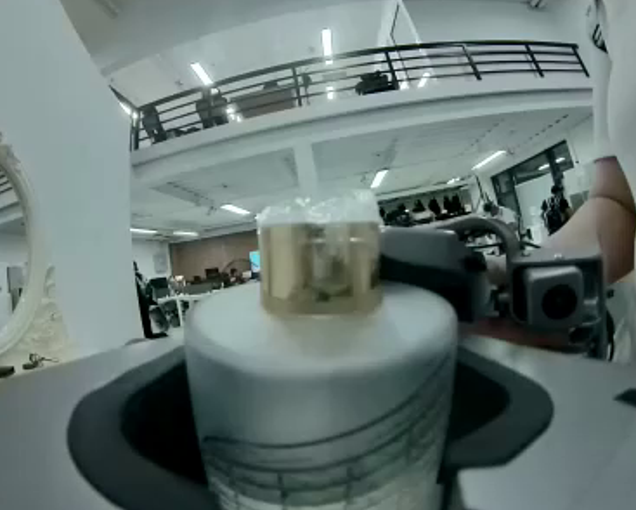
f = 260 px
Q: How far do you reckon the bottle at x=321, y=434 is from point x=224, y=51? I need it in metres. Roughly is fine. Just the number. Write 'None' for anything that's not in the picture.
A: 5.5
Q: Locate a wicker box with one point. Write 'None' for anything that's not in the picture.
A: None
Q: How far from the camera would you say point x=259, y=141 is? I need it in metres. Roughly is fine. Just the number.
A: 3.0
